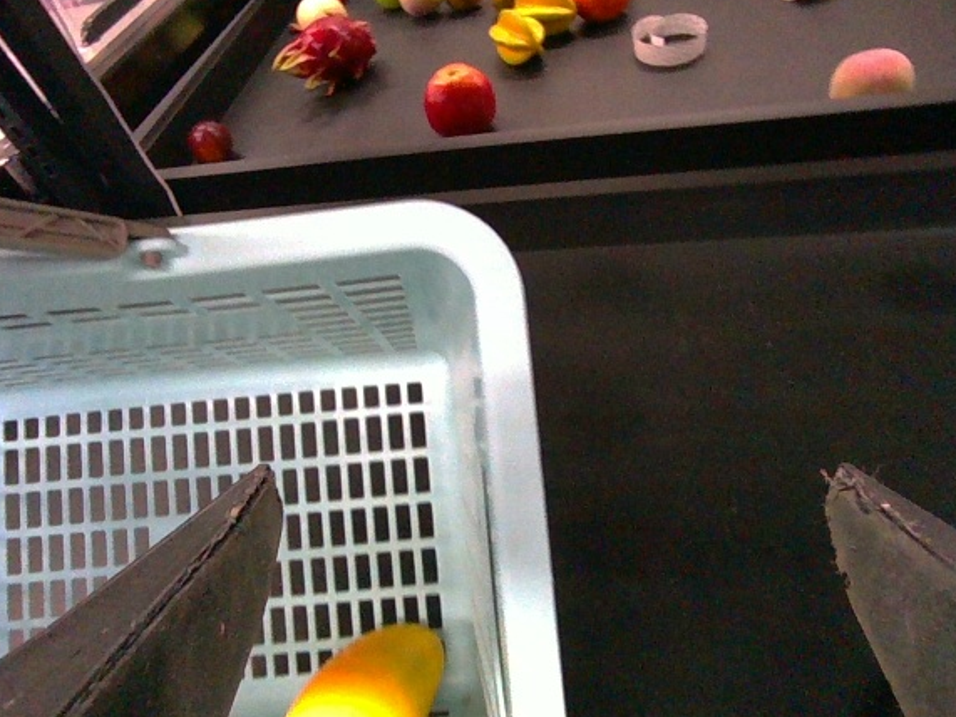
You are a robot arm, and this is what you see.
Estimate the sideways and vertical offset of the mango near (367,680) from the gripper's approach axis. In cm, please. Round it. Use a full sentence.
To line the gripper up with the mango near (367,680) in its own frame, it should move 7 centimetres left and 24 centimetres down.
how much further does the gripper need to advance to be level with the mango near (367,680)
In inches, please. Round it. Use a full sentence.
Only counting the approach direction, the mango near (367,680) is forward of the fingertip plane by 5 inches.
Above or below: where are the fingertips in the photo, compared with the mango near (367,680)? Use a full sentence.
The fingertips appear above the mango near (367,680) in the photo.
